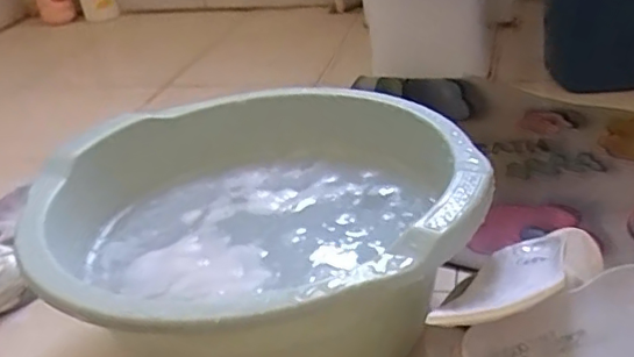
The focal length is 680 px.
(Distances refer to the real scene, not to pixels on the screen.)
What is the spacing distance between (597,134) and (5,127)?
1082 millimetres

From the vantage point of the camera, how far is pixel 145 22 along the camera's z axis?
1962 millimetres

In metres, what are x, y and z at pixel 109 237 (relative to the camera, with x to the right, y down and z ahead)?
(-0.196, 0.059, 0.703)

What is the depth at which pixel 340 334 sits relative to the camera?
58.1 centimetres

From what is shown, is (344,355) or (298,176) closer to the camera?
(344,355)

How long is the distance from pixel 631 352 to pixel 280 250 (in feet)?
1.068

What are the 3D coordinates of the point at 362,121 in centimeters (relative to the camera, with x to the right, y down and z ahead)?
(5.3, -6.3, 75.9)

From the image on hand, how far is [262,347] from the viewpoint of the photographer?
0.604 m

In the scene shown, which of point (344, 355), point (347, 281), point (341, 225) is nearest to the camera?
point (347, 281)

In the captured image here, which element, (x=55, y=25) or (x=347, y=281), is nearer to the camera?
(x=347, y=281)

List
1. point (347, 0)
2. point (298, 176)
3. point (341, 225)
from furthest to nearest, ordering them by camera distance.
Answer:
point (347, 0) > point (298, 176) > point (341, 225)

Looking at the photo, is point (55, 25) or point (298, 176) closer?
point (298, 176)

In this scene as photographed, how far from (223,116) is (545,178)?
0.422 meters

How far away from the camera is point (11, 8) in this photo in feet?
6.190

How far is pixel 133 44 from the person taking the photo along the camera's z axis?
6.478 ft

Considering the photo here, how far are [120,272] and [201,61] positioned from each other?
4.458 feet

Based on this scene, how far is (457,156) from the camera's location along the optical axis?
0.627 metres

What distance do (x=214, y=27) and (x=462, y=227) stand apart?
152.9 cm

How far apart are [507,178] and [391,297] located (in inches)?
16.30

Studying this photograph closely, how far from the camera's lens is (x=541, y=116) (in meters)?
1.029

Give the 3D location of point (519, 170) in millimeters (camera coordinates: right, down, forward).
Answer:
(283, -12, 918)

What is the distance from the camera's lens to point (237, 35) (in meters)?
1.900

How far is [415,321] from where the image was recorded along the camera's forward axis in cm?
57.7
